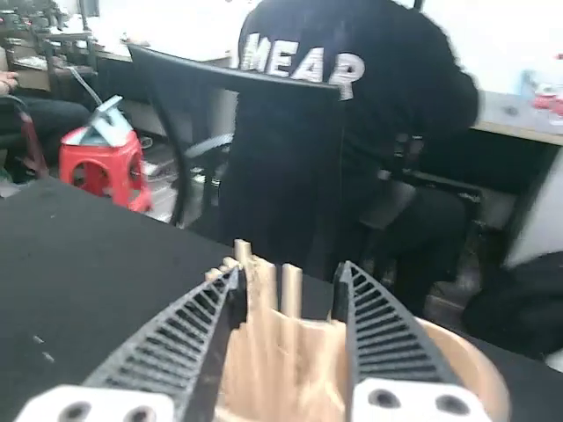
* **depth of the point at (373, 174):** 0.8 metres
* **sensor-to-point at (513, 100) distance:** 1.4 metres
* **the point at (121, 83) camera distance:** 1.7 metres
* **Distance (the point at (89, 43), the point at (373, 174)):** 1.3 metres
* **est. distance the point at (528, 232) to the point at (325, 18):** 1.0 metres
* **the point at (325, 18) distance to camera:** 0.7 metres
* **the point at (89, 43) camera range:** 1.5 metres
* **depth separation the point at (109, 280) to the point at (528, 232):** 0.8 metres
